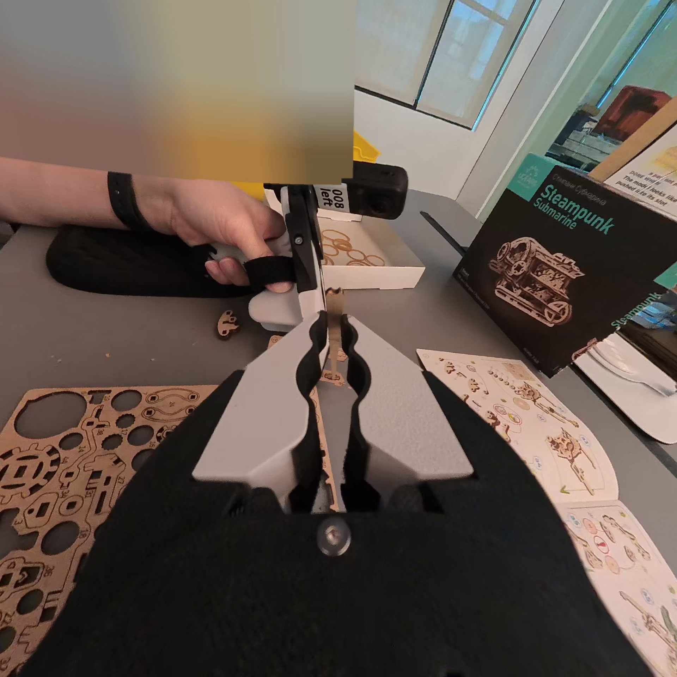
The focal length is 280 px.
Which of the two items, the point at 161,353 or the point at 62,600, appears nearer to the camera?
the point at 62,600

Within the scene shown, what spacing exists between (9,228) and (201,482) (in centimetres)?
46.7

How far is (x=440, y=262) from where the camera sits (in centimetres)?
47.0

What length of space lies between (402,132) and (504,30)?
1058 mm

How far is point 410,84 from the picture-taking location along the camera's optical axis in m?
2.454

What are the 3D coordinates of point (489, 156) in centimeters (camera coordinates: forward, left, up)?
(292.9, -155.5, 188.2)

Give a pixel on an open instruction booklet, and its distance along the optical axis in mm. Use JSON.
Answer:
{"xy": [531, 421], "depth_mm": 251}

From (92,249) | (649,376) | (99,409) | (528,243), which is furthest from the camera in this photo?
(649,376)

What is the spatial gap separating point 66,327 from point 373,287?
0.289 meters

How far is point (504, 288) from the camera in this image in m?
0.365

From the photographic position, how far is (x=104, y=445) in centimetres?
16.6

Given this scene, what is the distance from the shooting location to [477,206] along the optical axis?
306.9 cm

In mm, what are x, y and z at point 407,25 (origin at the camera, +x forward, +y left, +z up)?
(2186, -528, 2405)

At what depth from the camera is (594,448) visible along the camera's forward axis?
9.76 inches

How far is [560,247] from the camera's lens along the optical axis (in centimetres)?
30.1

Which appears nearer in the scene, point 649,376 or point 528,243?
point 528,243

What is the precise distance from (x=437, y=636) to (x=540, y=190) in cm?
40.5

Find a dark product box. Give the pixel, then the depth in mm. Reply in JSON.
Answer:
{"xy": [560, 267], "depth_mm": 303}

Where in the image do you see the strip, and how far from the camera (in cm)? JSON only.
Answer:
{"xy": [334, 304], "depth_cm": 13.6}

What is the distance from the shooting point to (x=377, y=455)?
69 millimetres
